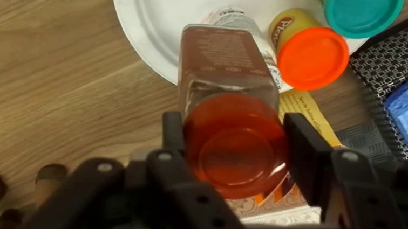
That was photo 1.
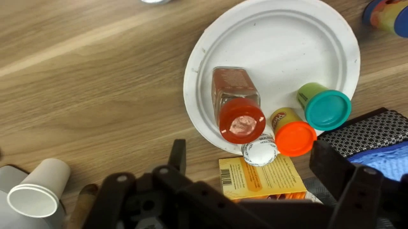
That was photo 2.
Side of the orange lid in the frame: right.
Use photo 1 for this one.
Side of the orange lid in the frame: right.
